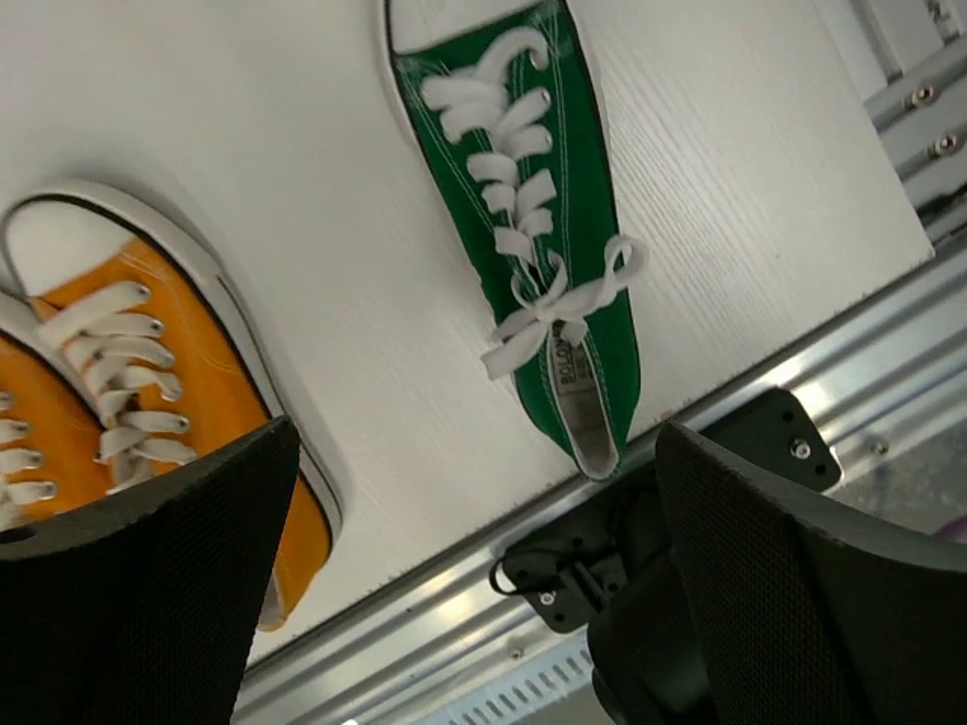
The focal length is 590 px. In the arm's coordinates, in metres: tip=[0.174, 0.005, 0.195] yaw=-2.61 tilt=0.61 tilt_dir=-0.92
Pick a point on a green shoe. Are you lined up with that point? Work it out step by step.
Green shoe: pixel (499, 106)
Spot straight below the gripper: (500, 335)
Error right in the image ≈ -0.002 m
Error up in the image ≈ 0.093 m
Image right, in the arm's axes = (cos(yaw), sin(yaw)) = (cos(-2.61), sin(-2.61)) = (-0.862, -0.507)
Image up, in the arm's axes = (-sin(yaw), cos(yaw)) = (0.507, -0.862)
Move = error right × image right + error up × image up = -0.002 × (-0.862, -0.507) + 0.093 × (0.507, -0.862) = (0.049, -0.079) m
Target = tip + move = (0.174, 0.005) + (0.049, -0.079) = (0.223, -0.074) m
Distance to move = √(0.049² + (-0.079)²) = 0.093 m
Lined up (within 0.02 m)? 0.093 ≥ 0.02, so no
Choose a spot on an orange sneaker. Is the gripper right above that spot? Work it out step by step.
Orange sneaker: pixel (139, 308)
Spot straight below the gripper: (500, 335)
Error right in the image ≈ -0.174 m
Error up in the image ≈ 0.004 m
Image right, in the arm's axes = (cos(yaw), sin(yaw)) = (cos(-2.61), sin(-2.61)) = (-0.862, -0.507)
Image up, in the arm's axes = (-sin(yaw), cos(yaw)) = (0.507, -0.862)
Move = error right × image right + error up × image up = -0.174 × (-0.862, -0.507) + 0.004 × (0.507, -0.862) = (0.152, 0.085) m
Target = tip + move = (0.174, 0.005) + (0.152, 0.085) = (0.326, 0.090) m
Distance to move = √(0.152² + 0.085²) = 0.174 m
Lined up (within 0.02 m)? 0.174 ≥ 0.02, so no
